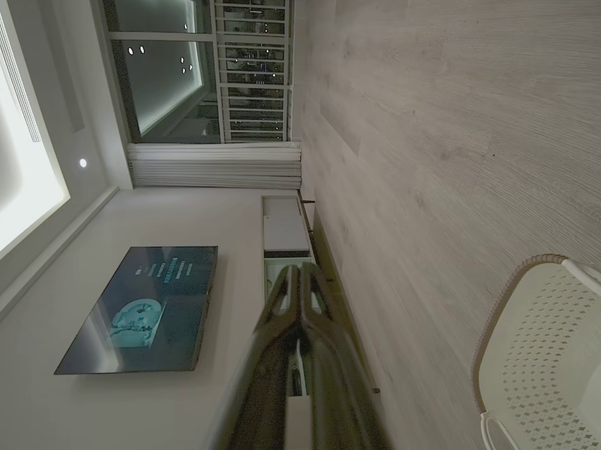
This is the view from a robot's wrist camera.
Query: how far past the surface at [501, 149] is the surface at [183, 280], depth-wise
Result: Around 5.4 ft, I think.
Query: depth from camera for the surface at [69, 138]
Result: Approximately 11.1 ft.
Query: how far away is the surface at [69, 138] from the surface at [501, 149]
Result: They're about 13.3 ft apart.
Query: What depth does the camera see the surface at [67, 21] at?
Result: It's about 10.9 ft away.
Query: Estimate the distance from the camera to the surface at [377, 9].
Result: Its depth is about 4.5 ft.
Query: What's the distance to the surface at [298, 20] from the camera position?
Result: The depth is 11.6 ft.
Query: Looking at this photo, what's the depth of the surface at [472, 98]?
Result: Close to 2.5 ft.
